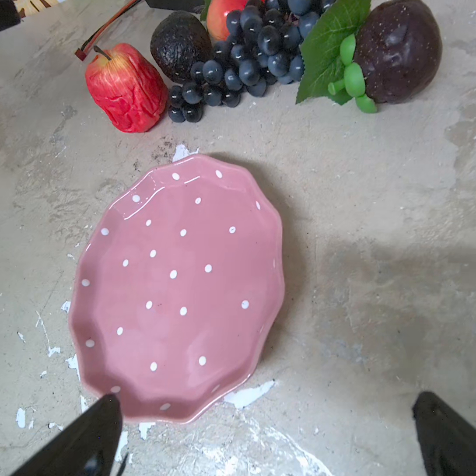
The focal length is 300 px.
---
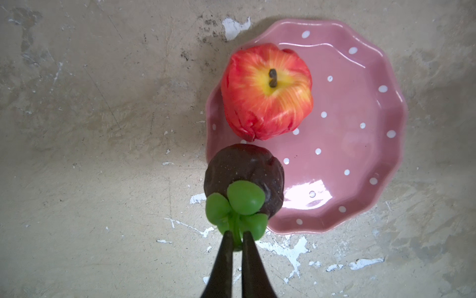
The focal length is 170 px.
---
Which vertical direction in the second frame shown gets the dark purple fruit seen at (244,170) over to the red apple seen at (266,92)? up
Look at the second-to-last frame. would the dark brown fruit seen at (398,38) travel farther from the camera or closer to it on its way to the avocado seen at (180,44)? farther
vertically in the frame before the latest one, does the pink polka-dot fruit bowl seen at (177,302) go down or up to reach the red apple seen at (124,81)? up
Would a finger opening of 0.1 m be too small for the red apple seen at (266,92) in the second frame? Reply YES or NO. NO
